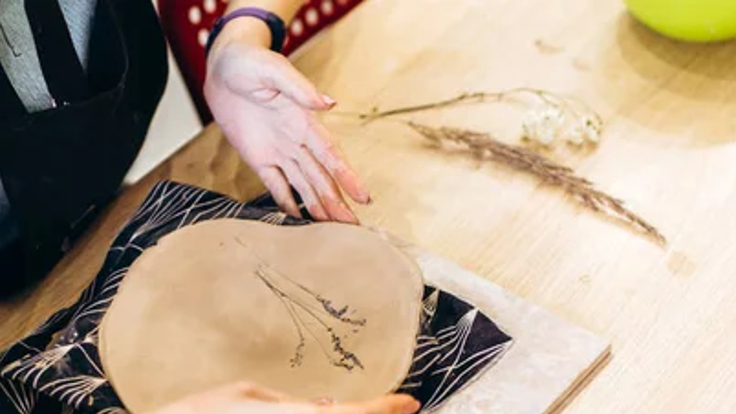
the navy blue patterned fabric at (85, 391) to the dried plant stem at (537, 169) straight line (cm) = 38.7
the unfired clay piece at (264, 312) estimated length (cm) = 21.0
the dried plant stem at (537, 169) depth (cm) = 117.8
